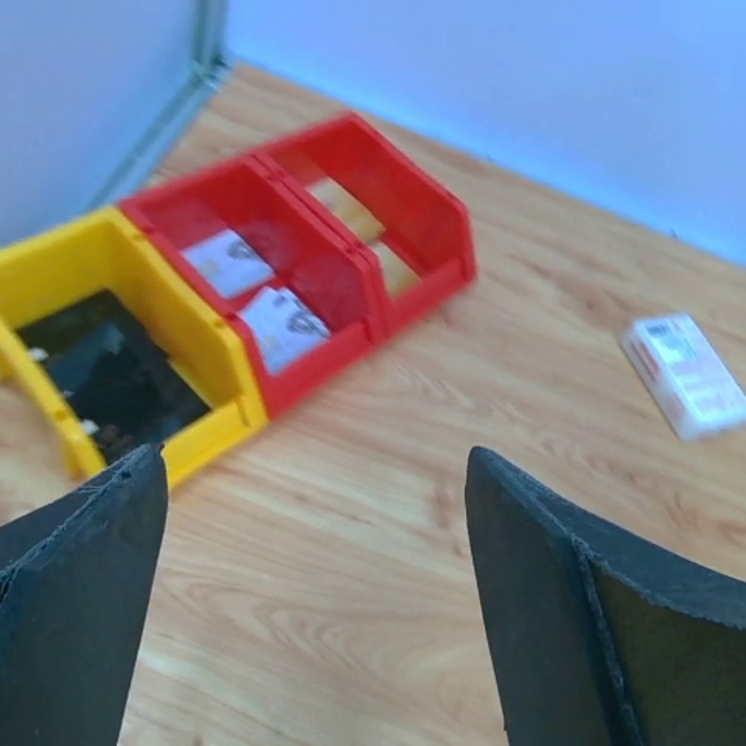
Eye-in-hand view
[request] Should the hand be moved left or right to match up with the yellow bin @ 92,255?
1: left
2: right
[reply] 1
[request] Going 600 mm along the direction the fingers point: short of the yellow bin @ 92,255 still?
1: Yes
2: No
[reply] 2
